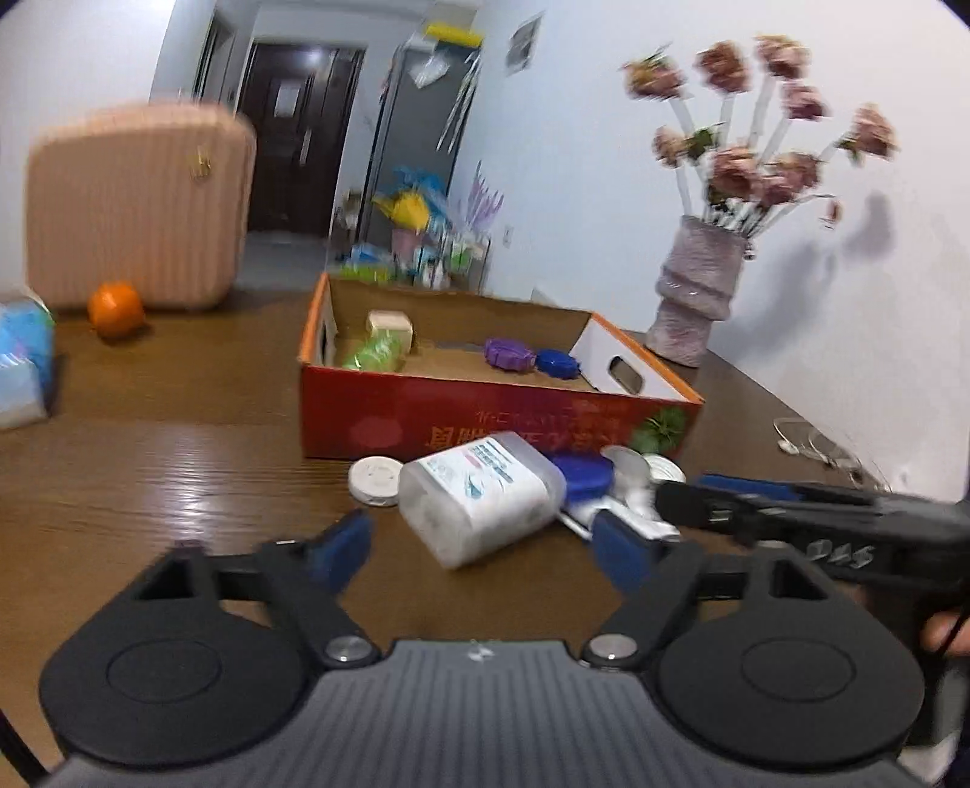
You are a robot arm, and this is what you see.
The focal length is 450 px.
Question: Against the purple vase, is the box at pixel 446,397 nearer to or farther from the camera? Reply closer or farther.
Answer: closer

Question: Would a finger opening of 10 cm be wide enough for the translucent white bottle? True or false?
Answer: true

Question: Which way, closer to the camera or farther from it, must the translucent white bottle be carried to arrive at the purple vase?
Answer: farther

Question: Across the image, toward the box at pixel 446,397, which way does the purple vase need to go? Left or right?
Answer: left

